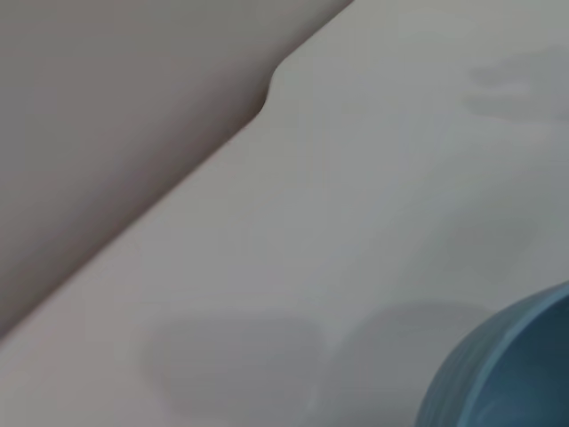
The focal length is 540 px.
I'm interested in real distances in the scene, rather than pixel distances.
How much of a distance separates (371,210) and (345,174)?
0.035m

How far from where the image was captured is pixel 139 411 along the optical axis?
12.19 inches

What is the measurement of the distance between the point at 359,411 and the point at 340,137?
19.8 cm

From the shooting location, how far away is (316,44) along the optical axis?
1.532 ft

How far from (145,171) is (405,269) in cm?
20.6

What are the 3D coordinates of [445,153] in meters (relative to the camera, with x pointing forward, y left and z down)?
(0.390, -0.120, -0.045)

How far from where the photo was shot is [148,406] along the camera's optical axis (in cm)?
31.1

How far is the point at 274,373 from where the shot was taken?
0.314 metres

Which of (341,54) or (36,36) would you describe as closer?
(36,36)

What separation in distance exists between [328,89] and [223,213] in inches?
5.48

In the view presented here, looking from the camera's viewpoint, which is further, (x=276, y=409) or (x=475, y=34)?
(x=475, y=34)

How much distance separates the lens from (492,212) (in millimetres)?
361

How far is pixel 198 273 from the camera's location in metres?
0.354

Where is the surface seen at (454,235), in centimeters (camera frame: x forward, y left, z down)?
(35.4, -11.4, 1.3)

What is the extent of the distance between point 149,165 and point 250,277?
12.9 centimetres

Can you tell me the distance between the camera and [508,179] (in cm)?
37.4

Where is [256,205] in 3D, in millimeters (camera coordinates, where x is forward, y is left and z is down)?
(379, 16, -8)

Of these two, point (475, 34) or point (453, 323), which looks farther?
point (475, 34)

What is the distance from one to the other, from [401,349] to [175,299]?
5.59 inches

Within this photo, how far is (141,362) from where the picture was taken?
325 mm

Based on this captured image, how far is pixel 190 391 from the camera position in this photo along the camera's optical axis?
1.027ft
